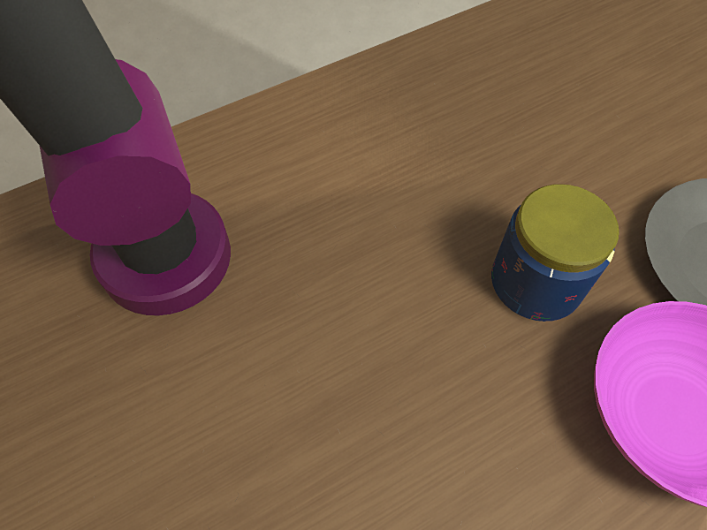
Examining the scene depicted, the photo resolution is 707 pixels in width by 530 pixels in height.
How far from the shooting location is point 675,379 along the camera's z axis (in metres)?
0.51

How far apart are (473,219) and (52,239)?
425 mm

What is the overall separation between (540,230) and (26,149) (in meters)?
1.65

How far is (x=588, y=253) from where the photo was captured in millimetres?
464

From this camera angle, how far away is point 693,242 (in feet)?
1.92

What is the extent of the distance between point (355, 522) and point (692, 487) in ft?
0.85

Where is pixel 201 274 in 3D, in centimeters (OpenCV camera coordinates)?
(-13.7, 0.8, 53.2)

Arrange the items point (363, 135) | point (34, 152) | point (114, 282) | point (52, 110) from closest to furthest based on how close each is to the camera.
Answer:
point (52, 110) → point (114, 282) → point (363, 135) → point (34, 152)

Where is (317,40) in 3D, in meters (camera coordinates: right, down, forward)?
(-0.116, -0.730, 1.919)

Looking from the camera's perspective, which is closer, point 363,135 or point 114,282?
point 114,282

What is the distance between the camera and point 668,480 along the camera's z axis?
18.00 inches

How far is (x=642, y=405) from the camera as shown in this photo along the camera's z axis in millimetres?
501

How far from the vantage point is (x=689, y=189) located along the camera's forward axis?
599 millimetres

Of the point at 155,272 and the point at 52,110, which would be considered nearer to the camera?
the point at 52,110

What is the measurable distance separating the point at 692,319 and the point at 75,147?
1.649 ft

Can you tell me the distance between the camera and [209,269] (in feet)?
1.76

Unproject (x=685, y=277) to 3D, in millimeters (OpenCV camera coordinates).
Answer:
(316, 12, 563)

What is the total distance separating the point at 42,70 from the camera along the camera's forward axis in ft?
1.10

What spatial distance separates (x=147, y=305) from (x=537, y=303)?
34.5 centimetres

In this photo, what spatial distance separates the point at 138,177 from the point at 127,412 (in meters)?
0.21

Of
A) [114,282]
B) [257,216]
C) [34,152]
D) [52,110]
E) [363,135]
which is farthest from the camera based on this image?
[34,152]

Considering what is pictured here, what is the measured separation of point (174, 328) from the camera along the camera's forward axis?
21.38 inches

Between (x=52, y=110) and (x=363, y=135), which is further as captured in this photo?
(x=363, y=135)
